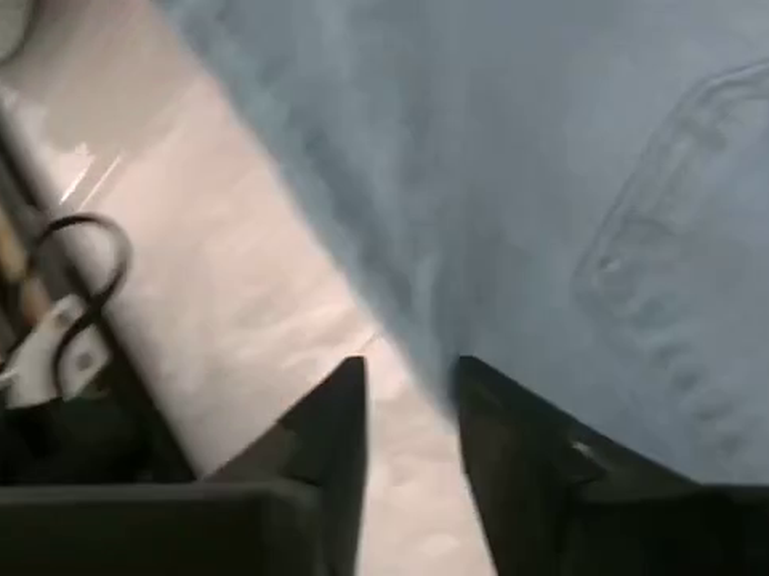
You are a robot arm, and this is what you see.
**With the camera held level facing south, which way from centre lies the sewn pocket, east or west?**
west

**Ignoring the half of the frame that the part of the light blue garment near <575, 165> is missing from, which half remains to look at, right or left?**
right

